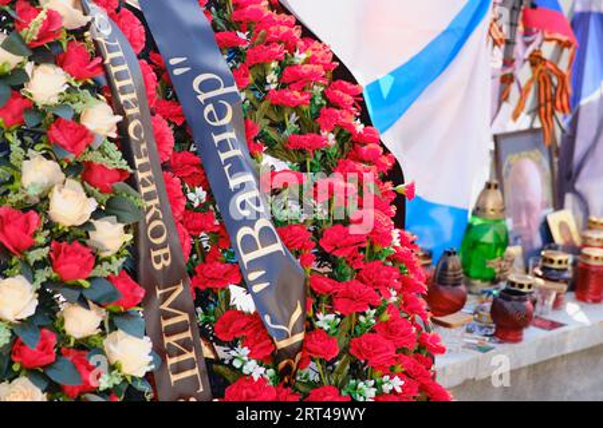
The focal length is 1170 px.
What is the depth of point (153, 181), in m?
1.52
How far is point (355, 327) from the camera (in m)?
1.65
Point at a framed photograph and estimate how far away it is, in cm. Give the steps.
Location: (525, 186)
Edge pixels: (520, 131), (532, 256)
Apparent size = √((532 - 520)² + (256 - 131)²) = 126 px
True size ≈ 32.1 cm
Depth = focal length × true size / apparent size = 1170 × 32.1 / 126 = 298.1 cm
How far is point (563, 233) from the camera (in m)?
3.04
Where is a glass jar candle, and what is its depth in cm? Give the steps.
Location: (555, 273)
Edge pixels: (550, 250), (562, 306)
Apparent size = √((562 - 550)² + (306 - 250)²) = 57 px
True size ≈ 13.4 cm
Depth = focal length × true size / apparent size = 1170 × 13.4 / 57 = 275.1 cm
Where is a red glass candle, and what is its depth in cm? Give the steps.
Location: (513, 309)
Edge pixels: (505, 341), (520, 274)
Apparent size = √((520 - 505)² + (341 - 274)²) = 69 px
True size ≈ 14.5 cm
Depth = focal length × true size / apparent size = 1170 × 14.5 / 69 = 245.9 cm
